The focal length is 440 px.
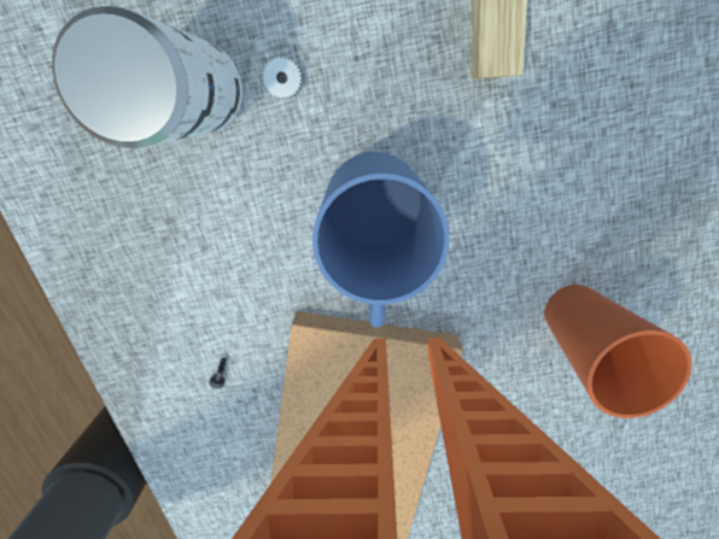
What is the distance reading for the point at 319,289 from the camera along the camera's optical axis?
39.3 centimetres

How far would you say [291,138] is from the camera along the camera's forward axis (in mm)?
346

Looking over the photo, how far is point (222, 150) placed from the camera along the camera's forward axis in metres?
0.35

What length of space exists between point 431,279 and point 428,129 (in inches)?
5.47

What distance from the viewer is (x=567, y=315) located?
14.03 inches

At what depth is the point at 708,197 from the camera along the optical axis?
0.36 meters

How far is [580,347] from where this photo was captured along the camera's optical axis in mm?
321

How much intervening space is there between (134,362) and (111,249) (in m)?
0.11

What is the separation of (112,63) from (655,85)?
14.57 inches

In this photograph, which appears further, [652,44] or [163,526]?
[163,526]

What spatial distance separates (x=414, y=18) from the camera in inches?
12.42

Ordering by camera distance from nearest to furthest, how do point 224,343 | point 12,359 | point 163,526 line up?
point 224,343 → point 12,359 → point 163,526

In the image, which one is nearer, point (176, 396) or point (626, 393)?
point (626, 393)

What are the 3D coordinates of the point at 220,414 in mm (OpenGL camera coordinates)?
(-139, -144, -441)

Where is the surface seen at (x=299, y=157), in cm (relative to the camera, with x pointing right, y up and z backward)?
(-4.8, 9.0, -35.1)

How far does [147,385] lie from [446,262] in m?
0.31

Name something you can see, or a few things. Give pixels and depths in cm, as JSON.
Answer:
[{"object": "cup", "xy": [626, 367], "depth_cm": 35.0}, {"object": "gear", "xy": [274, 75], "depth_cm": 31.8}, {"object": "mug", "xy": [379, 233], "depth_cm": 37.0}, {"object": "bolt", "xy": [218, 378], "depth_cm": 41.4}, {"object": "block", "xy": [498, 25], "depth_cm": 29.7}, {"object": "box", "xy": [409, 386], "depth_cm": 39.8}]

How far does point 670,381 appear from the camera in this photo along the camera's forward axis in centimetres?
31.5
